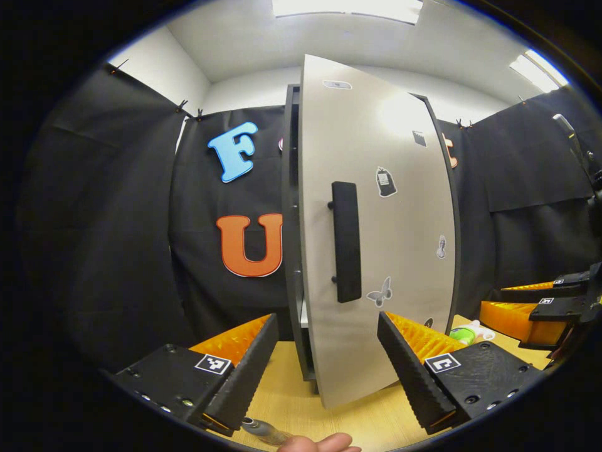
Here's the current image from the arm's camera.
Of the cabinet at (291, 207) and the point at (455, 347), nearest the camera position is the point at (455, 347).
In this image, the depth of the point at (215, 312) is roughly 833 millimeters.
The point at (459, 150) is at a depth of 855 millimeters.
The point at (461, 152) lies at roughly 853 millimeters from the camera.
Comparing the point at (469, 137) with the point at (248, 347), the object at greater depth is the point at (469, 137).
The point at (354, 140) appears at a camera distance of 316 millimeters.
